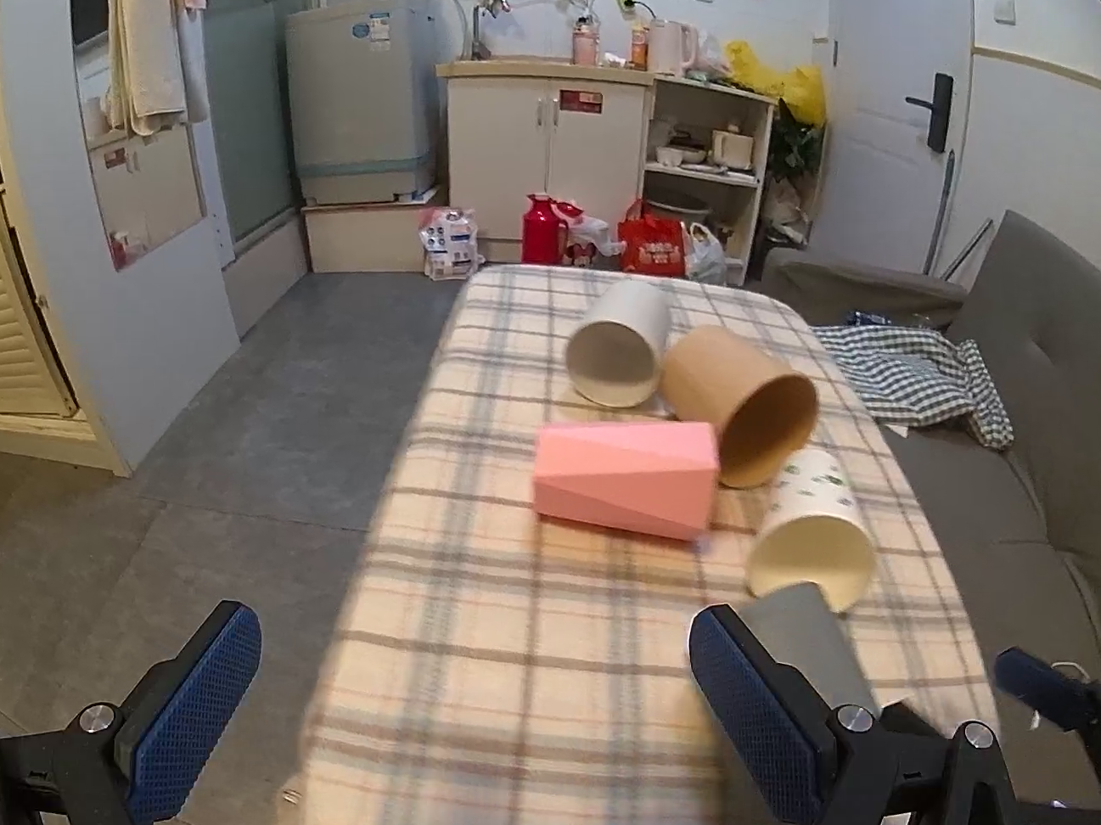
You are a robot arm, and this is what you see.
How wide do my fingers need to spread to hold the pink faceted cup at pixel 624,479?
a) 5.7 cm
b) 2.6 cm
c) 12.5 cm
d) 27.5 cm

a

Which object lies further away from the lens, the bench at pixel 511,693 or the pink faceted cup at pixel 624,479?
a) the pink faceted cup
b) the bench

a

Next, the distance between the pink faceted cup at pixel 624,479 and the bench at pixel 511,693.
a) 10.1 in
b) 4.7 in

b

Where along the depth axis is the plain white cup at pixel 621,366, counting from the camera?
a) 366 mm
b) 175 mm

a

